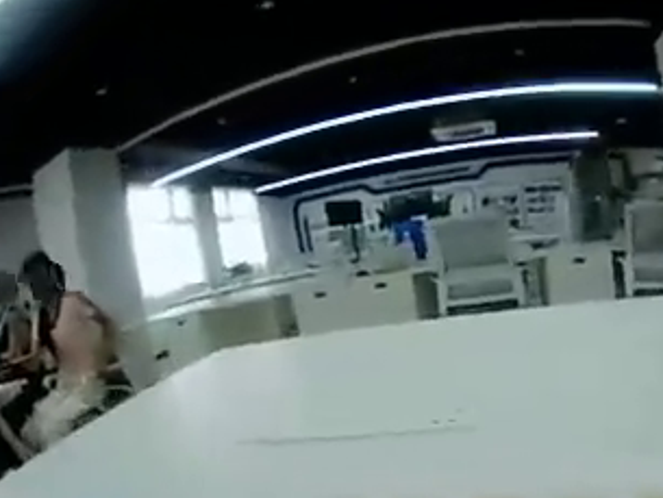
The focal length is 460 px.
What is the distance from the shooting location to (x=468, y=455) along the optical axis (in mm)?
362

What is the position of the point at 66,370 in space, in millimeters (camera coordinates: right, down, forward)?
(-1376, 496, 1987)

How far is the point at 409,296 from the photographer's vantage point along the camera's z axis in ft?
8.71

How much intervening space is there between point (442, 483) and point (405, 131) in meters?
5.89

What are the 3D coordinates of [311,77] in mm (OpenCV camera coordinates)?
(-261, -1697, 4287)

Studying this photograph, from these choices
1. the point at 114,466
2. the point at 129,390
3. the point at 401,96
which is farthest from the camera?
the point at 401,96

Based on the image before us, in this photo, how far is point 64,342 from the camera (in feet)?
6.46

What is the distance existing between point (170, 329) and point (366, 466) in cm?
325.3

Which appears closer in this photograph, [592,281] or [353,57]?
[592,281]

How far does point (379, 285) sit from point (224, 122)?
3285 millimetres

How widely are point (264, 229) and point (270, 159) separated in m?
1.01

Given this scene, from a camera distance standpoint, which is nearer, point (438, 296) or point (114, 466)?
point (114, 466)

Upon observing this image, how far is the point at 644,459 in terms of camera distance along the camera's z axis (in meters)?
0.27

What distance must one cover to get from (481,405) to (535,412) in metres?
0.07

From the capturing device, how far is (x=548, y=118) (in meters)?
5.40

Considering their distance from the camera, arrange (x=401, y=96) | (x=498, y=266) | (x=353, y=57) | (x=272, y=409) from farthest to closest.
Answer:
(x=401, y=96), (x=353, y=57), (x=498, y=266), (x=272, y=409)

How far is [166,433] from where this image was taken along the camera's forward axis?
606 millimetres

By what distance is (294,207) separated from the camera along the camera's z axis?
22.056 ft

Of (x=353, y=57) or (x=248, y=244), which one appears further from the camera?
(x=248, y=244)

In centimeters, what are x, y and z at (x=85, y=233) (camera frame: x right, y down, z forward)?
(-241.5, -29.6, 403.8)

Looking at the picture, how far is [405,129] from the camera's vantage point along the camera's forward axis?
585.3 centimetres

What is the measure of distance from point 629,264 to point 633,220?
0.868 feet

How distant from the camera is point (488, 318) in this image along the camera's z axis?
917 millimetres
